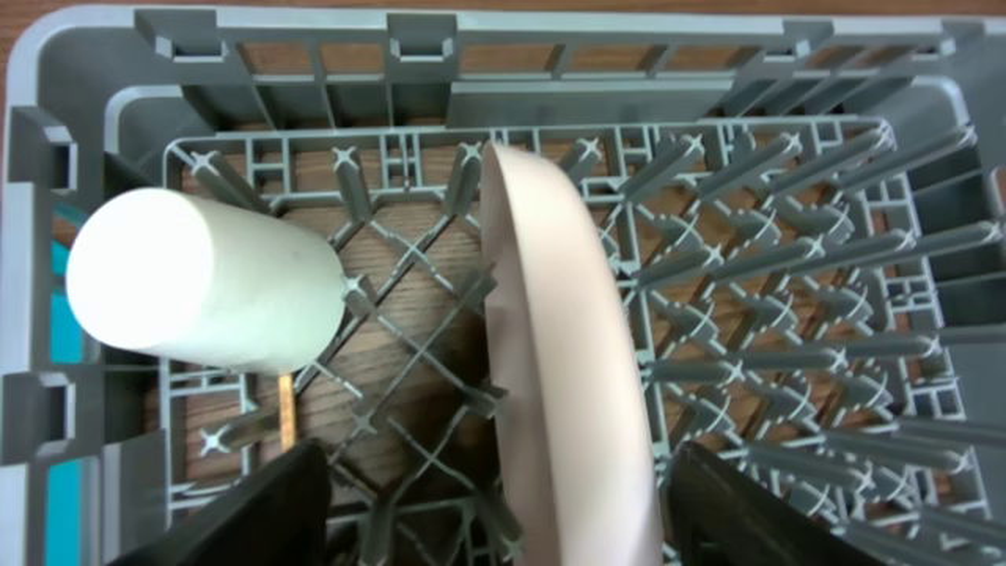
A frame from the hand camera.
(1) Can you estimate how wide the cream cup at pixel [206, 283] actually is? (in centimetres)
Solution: I'd estimate 6.3 cm.
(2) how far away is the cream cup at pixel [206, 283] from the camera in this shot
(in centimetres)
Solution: The camera is 17.3 cm from the cream cup at pixel [206, 283].
